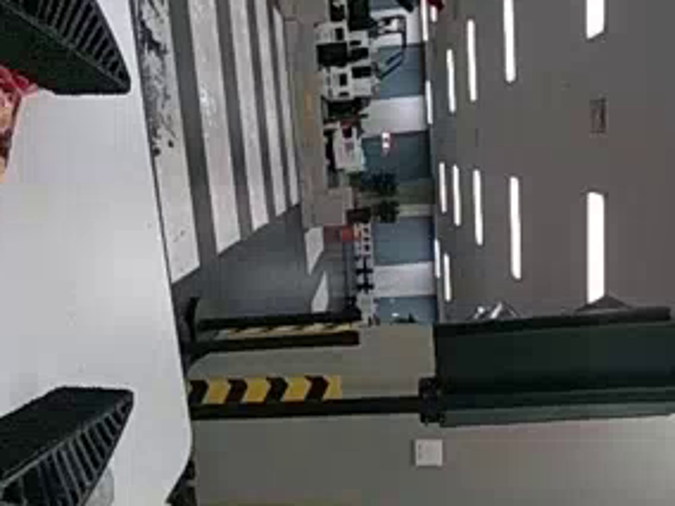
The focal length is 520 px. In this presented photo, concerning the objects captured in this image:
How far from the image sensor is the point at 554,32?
15.294ft

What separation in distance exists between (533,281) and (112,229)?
5.865 m

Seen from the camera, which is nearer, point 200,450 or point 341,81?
point 200,450

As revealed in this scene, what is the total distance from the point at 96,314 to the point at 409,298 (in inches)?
567.92

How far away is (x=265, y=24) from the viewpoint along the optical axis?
4.991 meters

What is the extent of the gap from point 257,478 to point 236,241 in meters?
1.683

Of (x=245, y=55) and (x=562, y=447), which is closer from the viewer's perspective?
(x=562, y=447)

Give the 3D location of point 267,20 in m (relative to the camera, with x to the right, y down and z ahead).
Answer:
(-0.722, -2.394, 5.195)

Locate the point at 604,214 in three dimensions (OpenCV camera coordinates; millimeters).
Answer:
(1996, -287, 3899)

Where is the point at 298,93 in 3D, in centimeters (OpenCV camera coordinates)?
(-53.8, -217.2, 695.4)

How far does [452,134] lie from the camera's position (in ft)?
34.876

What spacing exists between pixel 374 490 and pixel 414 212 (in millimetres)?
12388

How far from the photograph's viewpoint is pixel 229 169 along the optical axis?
3554mm

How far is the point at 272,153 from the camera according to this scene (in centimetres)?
498.4

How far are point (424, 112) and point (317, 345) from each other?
12464 mm

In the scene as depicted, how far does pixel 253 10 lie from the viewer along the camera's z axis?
4.563 m

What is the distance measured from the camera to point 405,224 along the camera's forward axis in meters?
14.509

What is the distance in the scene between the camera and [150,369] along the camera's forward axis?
1.981 ft

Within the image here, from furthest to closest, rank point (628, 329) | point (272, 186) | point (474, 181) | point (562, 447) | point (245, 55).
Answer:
point (474, 181) → point (272, 186) → point (245, 55) → point (562, 447) → point (628, 329)

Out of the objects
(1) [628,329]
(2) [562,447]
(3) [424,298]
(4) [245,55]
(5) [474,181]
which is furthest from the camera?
(3) [424,298]

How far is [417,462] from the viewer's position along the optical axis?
238.2 cm

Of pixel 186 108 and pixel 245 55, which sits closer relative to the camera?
pixel 186 108

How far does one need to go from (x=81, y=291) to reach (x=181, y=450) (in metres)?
0.303
